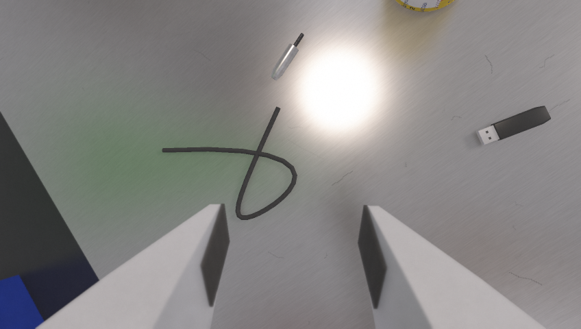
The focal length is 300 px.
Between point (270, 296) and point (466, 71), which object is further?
point (270, 296)

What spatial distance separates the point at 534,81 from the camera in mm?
237

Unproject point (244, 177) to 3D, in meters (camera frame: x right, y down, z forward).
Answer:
(-0.044, 0.013, 0.284)

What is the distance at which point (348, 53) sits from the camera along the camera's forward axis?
0.267 meters

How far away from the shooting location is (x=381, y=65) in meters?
0.261

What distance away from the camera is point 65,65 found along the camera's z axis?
329 millimetres

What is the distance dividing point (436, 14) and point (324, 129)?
0.134 metres

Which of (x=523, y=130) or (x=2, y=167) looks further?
(x=2, y=167)

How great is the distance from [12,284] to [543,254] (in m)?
1.772

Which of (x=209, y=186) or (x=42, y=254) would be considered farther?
(x=42, y=254)

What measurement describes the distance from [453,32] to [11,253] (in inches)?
71.21

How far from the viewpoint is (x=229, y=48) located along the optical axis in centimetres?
29.0

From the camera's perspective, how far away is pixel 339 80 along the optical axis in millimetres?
268

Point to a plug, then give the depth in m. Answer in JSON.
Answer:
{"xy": [286, 59], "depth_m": 0.268}

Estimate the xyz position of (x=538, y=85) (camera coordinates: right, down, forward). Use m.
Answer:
(0.195, -0.062, 0.236)

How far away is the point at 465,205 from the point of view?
0.802 ft

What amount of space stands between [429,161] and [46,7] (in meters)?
0.435

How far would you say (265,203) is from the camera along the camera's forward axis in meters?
0.279
